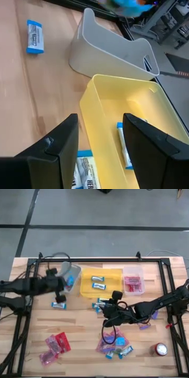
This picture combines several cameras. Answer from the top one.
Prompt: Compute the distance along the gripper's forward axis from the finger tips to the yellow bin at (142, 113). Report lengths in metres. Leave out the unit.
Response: 0.263

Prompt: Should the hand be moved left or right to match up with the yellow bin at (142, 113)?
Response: right

